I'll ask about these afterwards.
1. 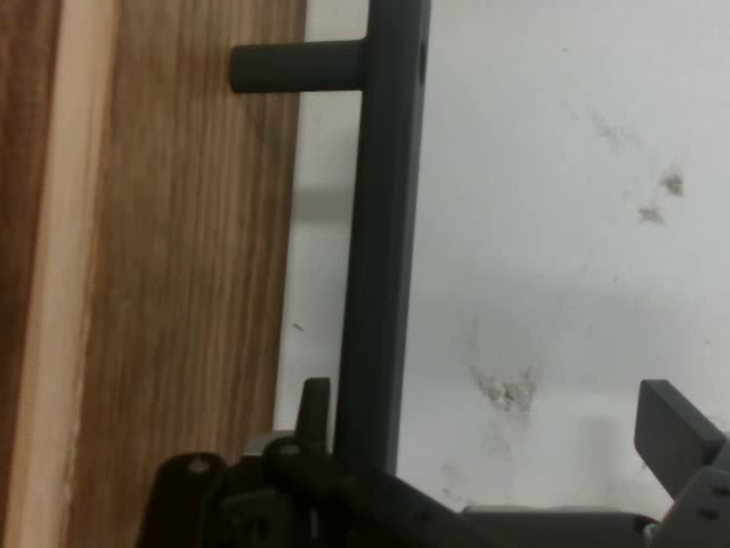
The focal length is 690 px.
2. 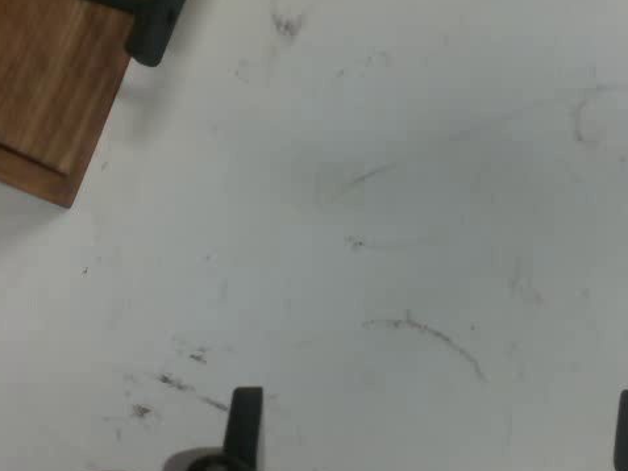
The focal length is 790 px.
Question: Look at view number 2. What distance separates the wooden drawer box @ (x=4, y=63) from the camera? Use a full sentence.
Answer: Along the camera's viewing axis, the wooden drawer box @ (x=4, y=63) is 39.6 cm out.

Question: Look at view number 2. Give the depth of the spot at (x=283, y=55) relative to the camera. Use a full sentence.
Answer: The spot at (x=283, y=55) lies at roughly 47.0 cm from the camera.

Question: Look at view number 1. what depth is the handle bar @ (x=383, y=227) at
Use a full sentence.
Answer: From the lens, the handle bar @ (x=383, y=227) is about 15.6 cm away.

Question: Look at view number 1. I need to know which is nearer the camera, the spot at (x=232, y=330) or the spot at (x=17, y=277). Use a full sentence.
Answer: Comparing how far the spot at (x=232, y=330) and the spot at (x=17, y=277) are from the camera, the nearer is the spot at (x=17, y=277).

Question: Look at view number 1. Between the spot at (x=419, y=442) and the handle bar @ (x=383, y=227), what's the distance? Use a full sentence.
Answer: The distance from the spot at (x=419, y=442) to the handle bar @ (x=383, y=227) is 12.4 cm.

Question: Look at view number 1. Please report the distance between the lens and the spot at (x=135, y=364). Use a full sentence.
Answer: The spot at (x=135, y=364) is at a depth of 17.7 cm.

